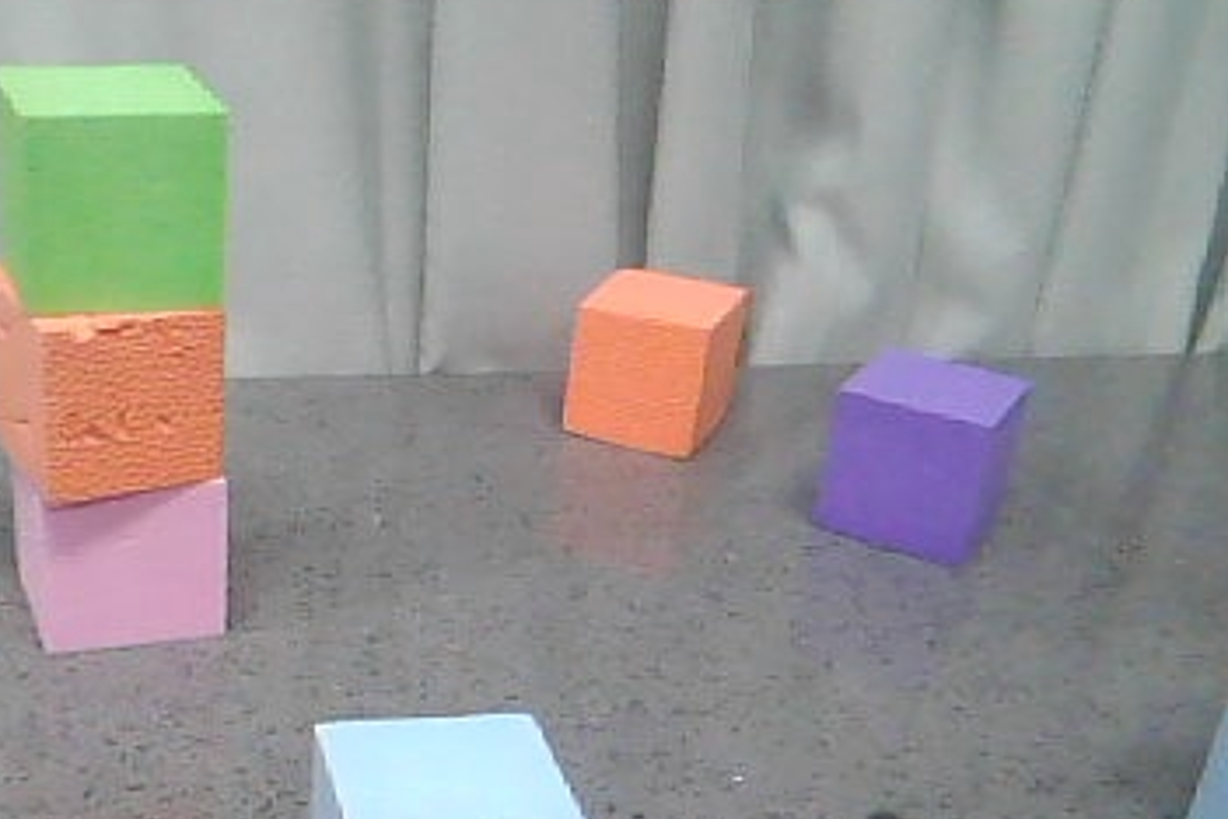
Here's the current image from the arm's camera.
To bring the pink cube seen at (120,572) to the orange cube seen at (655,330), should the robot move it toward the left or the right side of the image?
right
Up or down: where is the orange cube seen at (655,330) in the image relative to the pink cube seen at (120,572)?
up
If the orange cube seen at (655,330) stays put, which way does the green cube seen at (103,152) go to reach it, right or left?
right
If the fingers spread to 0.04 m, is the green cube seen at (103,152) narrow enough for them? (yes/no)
no
